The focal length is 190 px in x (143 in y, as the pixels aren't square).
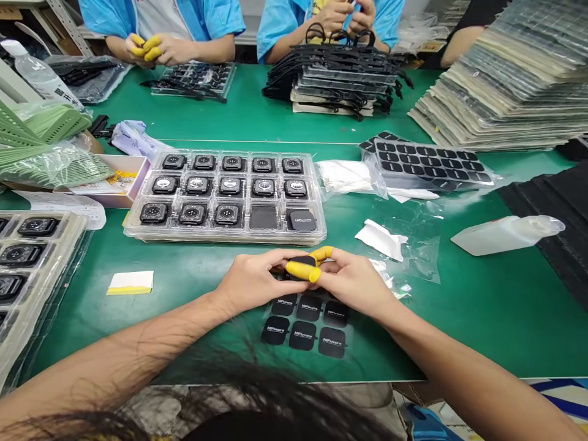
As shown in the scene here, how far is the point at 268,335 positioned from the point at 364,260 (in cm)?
18.0

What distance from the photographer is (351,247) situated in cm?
37.2

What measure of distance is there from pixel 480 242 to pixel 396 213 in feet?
0.435

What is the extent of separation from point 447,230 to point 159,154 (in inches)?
23.05

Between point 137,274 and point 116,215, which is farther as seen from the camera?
point 116,215

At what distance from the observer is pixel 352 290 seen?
249mm

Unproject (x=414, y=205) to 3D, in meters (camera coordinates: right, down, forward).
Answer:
(0.242, -0.039, 0.474)

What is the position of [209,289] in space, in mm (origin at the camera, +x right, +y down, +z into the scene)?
(-128, 140, 274)

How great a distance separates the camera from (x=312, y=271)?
26.0 centimetres

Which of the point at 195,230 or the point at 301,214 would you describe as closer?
the point at 195,230

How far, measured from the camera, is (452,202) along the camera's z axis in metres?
0.507

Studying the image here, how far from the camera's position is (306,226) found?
308 millimetres

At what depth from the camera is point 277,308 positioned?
0.267 metres

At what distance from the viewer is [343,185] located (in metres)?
0.425

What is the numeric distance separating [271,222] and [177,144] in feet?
1.198

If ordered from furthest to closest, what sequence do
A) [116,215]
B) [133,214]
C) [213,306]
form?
[116,215] > [133,214] > [213,306]

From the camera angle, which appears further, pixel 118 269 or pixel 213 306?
pixel 118 269

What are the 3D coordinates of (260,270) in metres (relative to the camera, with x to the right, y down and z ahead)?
(-0.041, 0.079, 0.230)

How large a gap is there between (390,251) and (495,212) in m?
0.299

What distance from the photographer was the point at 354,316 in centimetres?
31.0

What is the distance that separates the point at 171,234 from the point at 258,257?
0.144 meters

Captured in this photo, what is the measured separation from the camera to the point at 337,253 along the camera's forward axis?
0.916 ft

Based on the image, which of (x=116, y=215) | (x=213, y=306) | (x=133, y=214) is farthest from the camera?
(x=116, y=215)
